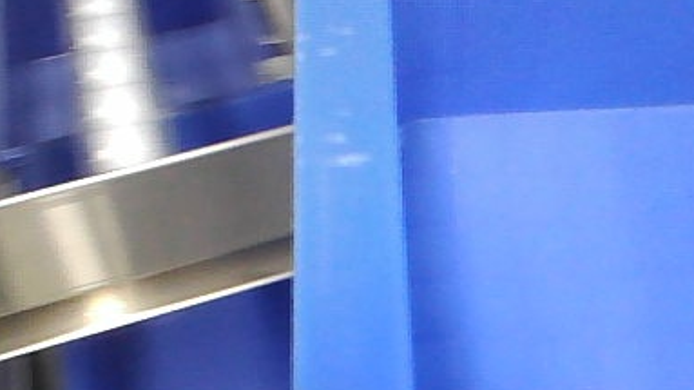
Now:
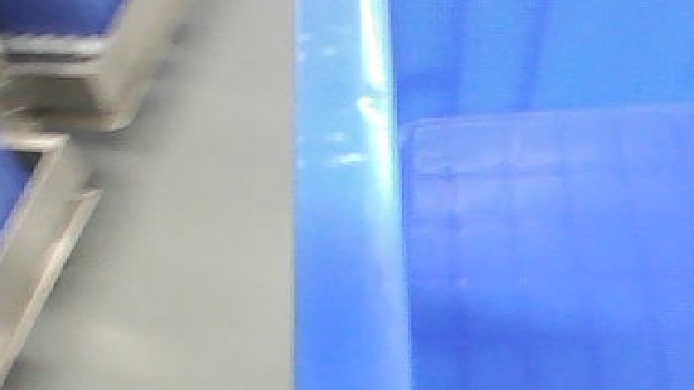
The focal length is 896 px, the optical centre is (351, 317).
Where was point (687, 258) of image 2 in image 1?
[689, 268]
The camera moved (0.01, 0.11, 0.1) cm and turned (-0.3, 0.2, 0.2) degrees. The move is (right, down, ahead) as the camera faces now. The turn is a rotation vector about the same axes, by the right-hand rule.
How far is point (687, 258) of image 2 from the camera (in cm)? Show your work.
In image 1: (689, 268)
Lens distortion: small
Corrected for the turn = (689, 268) rotated by (0.3, -0.2, -0.2) degrees = (685, 262)
Shift in y = 262 - 258 = 4 px, too small to triangulate
Depth by eye ≈ 30.9 cm
